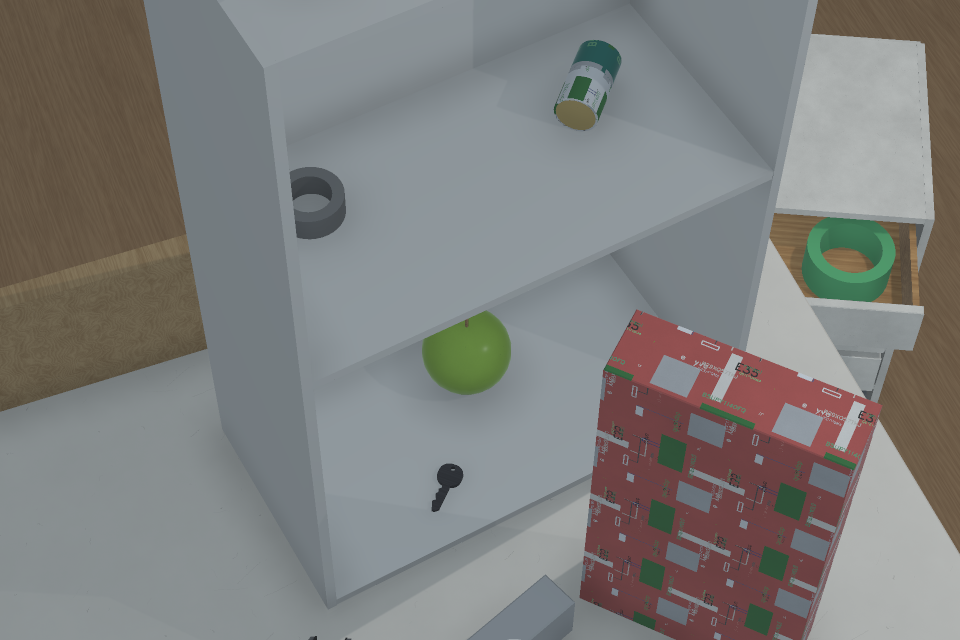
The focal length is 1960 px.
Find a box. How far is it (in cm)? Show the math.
Pixel: (717, 487)
Endpoints: (594, 454), (841, 533)
Span in pixels = sqrt((841 - 594)^2 + (533 - 454)^2) = 259 px
True span ≈ 17.7 cm
Distance from the camera = focal length * true span / span in pixels = 1960 * 17.7 / 259 = 133.9 cm
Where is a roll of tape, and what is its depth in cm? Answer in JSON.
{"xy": [322, 187], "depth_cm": 136.3}
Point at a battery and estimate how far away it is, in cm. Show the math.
Pixel: (587, 85)
Endpoints: (570, 128), (604, 42)
Span in pixels = sqrt((604 - 570)^2 + (128 - 42)^2) = 92 px
True span ≈ 6.8 cm
Distance from the camera = focal length * true span / span in pixels = 1960 * 6.8 / 92 = 144.9 cm
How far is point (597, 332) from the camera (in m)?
1.68
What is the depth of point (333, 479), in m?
1.59
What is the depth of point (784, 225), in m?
2.46
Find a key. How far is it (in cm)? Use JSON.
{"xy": [446, 483], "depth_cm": 158.3}
